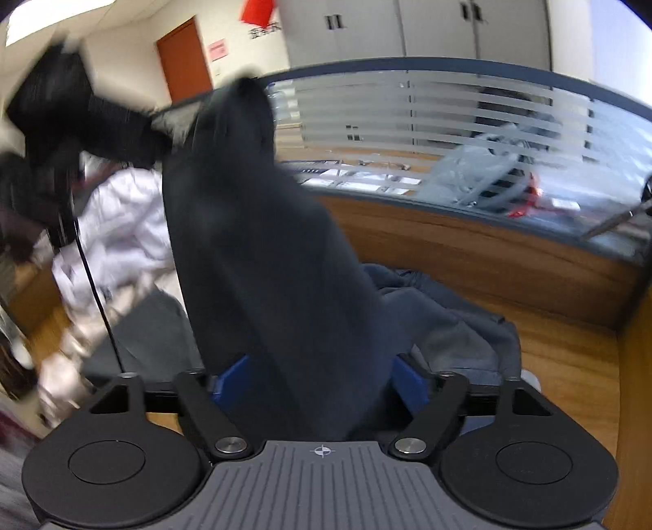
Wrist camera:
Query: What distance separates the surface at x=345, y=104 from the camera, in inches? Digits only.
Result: 15.0
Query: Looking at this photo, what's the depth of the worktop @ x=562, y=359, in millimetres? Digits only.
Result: 323
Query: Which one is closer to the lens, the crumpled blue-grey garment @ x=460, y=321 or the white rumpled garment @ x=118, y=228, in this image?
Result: crumpled blue-grey garment
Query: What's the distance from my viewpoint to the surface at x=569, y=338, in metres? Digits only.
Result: 0.342
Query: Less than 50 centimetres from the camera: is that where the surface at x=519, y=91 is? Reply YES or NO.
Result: YES
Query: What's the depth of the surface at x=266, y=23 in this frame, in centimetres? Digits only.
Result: 206.0
